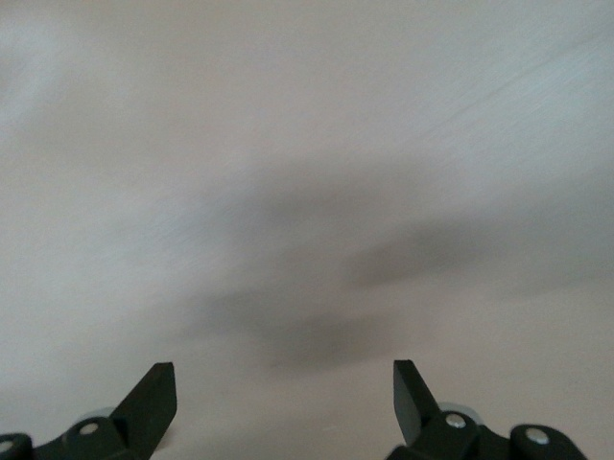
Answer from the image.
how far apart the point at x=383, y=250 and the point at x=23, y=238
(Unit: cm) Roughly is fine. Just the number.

28

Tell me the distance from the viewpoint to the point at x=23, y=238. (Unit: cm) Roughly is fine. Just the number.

29

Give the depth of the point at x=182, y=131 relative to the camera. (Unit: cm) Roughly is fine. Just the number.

24

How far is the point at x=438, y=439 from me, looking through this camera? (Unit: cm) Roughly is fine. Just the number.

10

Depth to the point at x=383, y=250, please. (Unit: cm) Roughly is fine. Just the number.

23

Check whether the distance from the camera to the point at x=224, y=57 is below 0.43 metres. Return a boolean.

true

